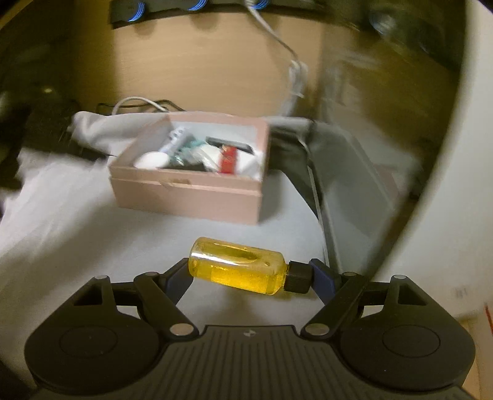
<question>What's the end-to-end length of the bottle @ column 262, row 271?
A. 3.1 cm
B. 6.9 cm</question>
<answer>B. 6.9 cm</answer>
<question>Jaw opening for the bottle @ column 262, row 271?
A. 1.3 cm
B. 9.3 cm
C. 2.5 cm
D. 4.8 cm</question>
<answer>C. 2.5 cm</answer>
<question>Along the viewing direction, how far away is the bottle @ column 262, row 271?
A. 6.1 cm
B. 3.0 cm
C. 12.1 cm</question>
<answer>C. 12.1 cm</answer>
